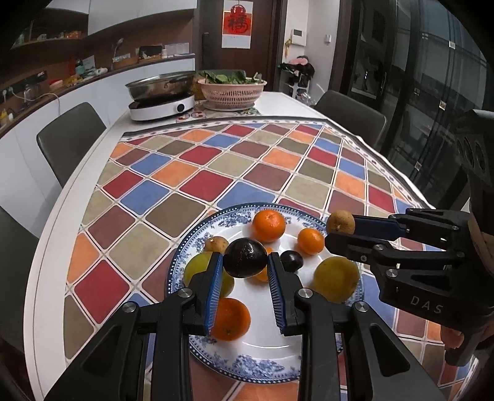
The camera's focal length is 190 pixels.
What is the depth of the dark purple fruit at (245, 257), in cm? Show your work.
True size ≈ 2.6 cm
Opposite edges: (245, 237), (245, 278)
Size in pixels = 278 - 237 = 41 px
Distance = focal length × true size / size in pixels = 190 × 2.6 / 41 = 12.0 cm
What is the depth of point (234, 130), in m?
0.47
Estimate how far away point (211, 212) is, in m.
0.26
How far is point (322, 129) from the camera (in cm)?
54.4
